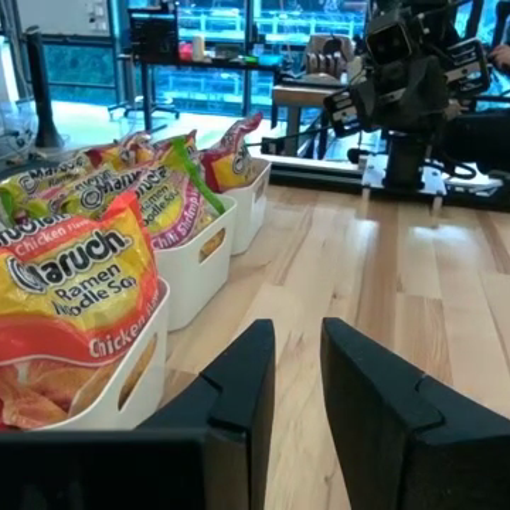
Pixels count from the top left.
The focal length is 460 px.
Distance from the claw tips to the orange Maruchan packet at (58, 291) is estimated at 16cm.
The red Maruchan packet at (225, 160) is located 38cm from the end effector's fingertips.
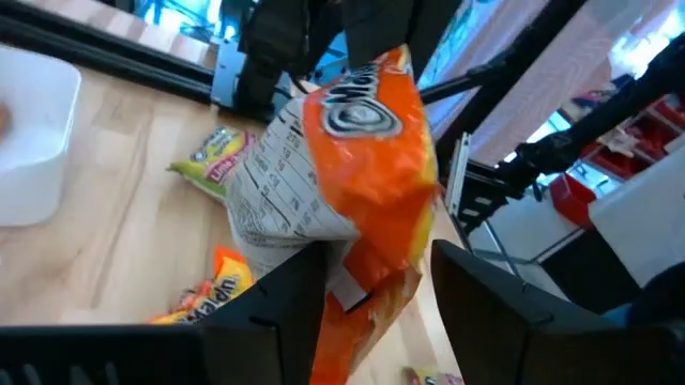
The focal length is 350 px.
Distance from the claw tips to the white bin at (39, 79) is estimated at 38cm.
